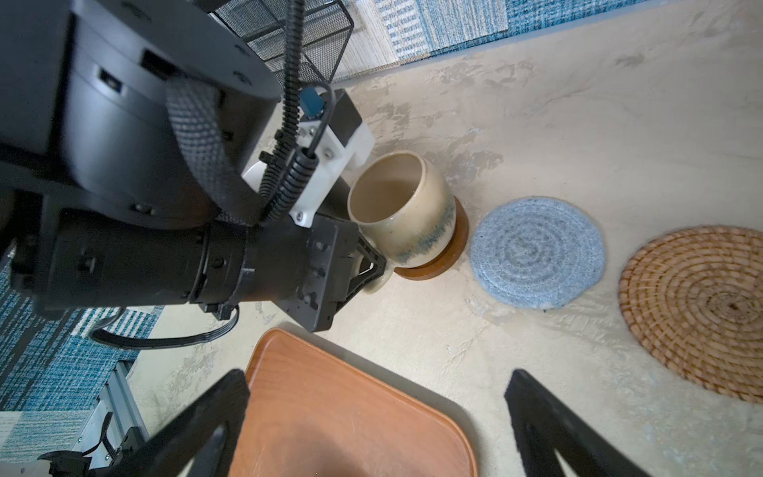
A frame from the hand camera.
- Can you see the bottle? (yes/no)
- No
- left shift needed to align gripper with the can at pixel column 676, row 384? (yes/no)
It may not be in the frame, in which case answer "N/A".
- N/A
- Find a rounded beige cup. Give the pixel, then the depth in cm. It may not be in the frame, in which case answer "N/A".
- column 406, row 207, 22 cm
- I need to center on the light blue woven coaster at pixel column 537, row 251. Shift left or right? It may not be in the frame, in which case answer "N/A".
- Right
